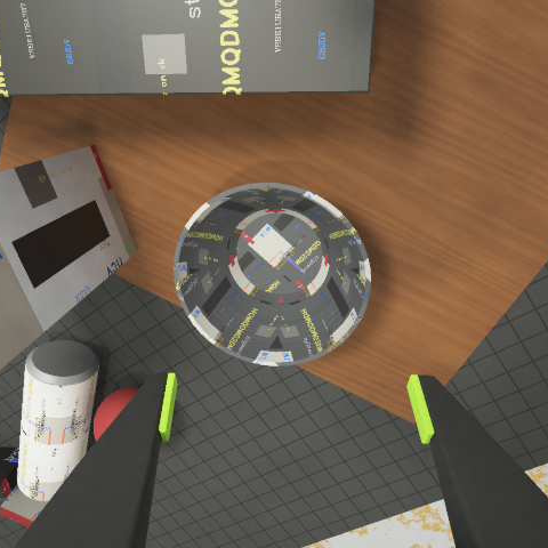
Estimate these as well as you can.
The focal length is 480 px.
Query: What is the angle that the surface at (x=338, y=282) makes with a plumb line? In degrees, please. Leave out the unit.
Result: 33
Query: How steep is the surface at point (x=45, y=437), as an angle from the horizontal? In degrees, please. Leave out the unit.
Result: 10
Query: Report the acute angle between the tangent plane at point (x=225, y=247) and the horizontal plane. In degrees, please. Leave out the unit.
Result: 55
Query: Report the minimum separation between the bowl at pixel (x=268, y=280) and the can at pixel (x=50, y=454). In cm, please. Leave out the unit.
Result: 11.0
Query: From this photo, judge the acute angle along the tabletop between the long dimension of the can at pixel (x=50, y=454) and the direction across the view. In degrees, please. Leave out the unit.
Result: 74
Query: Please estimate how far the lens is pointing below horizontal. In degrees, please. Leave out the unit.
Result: 66
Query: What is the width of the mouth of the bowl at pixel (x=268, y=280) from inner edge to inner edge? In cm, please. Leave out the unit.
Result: 11.4
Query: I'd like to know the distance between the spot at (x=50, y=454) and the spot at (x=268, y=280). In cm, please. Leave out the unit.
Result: 22.3
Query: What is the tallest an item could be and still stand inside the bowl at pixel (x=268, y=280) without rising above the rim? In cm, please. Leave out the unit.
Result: 4.6
